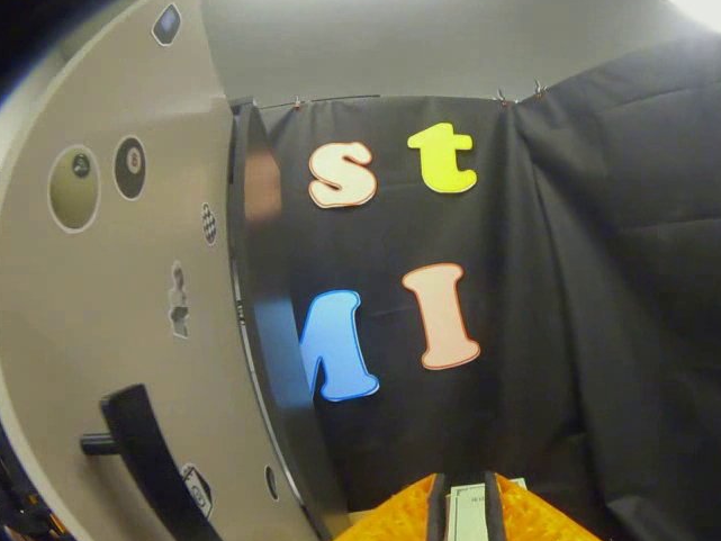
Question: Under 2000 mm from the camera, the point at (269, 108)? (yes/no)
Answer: yes

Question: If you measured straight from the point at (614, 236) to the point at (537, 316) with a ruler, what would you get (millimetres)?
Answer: roughly 330 mm

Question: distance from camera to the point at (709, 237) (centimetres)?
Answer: roughly 47.4 cm

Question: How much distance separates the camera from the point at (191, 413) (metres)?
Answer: roughly 0.214 m

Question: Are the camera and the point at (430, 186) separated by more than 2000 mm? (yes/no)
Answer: no

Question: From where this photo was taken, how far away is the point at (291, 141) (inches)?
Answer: roughly 38.1 in

